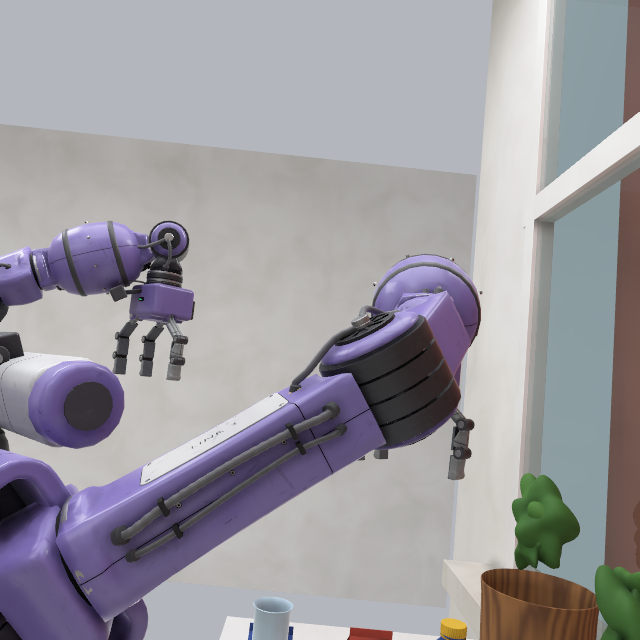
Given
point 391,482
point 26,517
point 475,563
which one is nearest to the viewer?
point 26,517

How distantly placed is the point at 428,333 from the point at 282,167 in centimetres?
381.1

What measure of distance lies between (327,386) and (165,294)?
0.628 m

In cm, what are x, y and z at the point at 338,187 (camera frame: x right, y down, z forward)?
(13.3, -95.1, 407.4)

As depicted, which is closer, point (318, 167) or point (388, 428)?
point (388, 428)

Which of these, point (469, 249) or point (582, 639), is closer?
point (582, 639)

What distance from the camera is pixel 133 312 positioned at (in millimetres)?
1013

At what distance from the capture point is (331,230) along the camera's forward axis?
4.038 metres

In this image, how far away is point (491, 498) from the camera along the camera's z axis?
1684 mm

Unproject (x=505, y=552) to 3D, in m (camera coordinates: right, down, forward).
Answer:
(0.488, 0.612, 1.494)

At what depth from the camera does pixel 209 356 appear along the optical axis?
12.854ft

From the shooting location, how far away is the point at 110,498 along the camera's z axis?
1.340ft

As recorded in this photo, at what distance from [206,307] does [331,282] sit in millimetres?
890

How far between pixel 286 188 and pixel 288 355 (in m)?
1.194

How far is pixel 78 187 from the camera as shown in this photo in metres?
4.024

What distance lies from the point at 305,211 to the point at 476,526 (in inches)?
107.63

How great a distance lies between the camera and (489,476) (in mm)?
1721

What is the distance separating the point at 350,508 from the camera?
3.832 m

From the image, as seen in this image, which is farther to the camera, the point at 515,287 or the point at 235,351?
the point at 235,351

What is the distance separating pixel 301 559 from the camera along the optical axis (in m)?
3.787

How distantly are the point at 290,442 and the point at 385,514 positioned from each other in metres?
3.658

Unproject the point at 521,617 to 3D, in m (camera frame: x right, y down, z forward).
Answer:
(0.341, 0.504, 0.962)

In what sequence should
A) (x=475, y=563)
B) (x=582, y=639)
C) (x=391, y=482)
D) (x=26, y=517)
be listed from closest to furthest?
(x=26, y=517)
(x=582, y=639)
(x=475, y=563)
(x=391, y=482)
